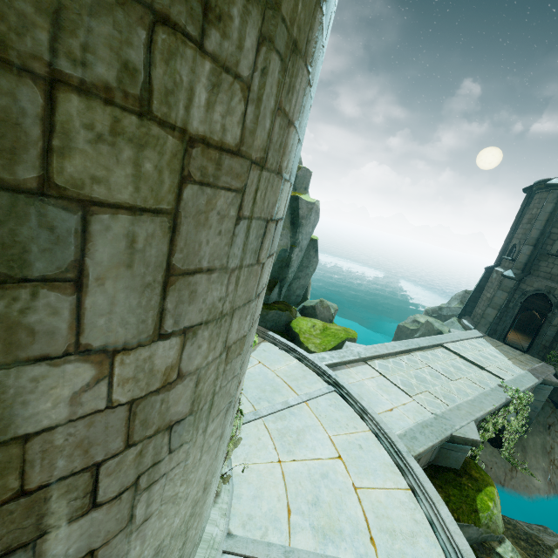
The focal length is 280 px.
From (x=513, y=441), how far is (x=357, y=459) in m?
12.5

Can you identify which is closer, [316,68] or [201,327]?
[201,327]

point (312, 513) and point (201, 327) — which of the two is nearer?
point (201, 327)

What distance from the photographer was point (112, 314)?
1.40 meters

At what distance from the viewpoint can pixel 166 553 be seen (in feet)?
8.78

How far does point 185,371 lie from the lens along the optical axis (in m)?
1.97

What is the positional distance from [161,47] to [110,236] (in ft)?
2.68

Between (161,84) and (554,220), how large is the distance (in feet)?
71.2

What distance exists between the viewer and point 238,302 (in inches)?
90.8

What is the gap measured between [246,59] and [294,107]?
0.71m

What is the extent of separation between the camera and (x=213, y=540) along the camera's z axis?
13.2 feet

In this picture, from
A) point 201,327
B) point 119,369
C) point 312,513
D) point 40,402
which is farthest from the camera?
point 312,513

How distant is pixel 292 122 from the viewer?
215cm

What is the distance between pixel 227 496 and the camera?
469 centimetres

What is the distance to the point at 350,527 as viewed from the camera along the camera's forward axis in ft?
15.6

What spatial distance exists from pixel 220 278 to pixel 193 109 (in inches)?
39.2

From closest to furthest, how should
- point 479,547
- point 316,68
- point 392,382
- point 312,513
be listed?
point 316,68, point 312,513, point 479,547, point 392,382

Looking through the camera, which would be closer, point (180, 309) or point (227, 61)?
point (227, 61)

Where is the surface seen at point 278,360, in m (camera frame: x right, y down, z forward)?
(-0.01, 2.67, 9.15)

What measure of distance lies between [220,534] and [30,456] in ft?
13.3

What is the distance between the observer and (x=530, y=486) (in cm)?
1304

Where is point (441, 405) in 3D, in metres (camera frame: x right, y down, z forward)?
(5.28, 4.12, 9.06)

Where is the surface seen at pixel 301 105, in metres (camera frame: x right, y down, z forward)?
(0.17, -1.36, 2.18)
